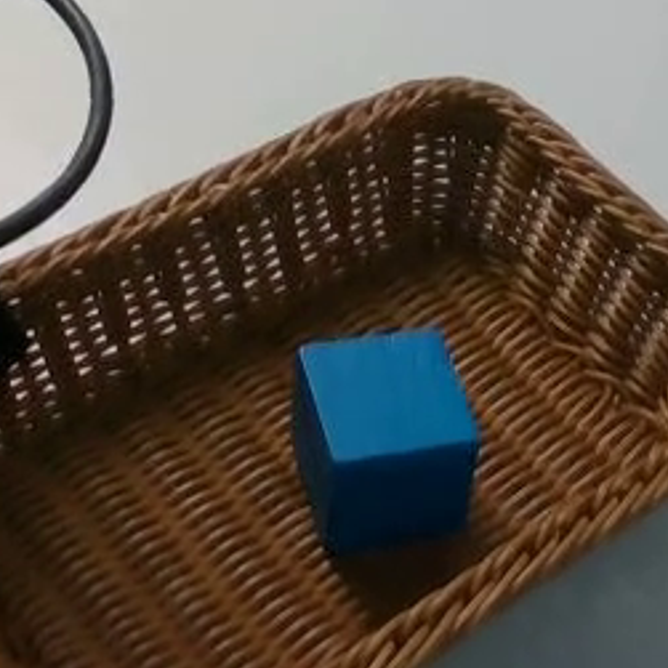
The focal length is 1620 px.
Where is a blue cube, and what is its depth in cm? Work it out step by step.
Pixel: (384, 437)
Opposite edges: (371, 333), (403, 546)
Size in the image = √((403 − 371)² + (546 − 333)²) = 215 px
Physical size ≈ 7.4 cm
Depth = focal length × physical size / size in the image = 1620 × 7.4 / 215 = 55.8 cm
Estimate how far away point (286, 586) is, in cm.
53.8
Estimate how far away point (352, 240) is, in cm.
62.5
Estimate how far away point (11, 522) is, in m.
0.545
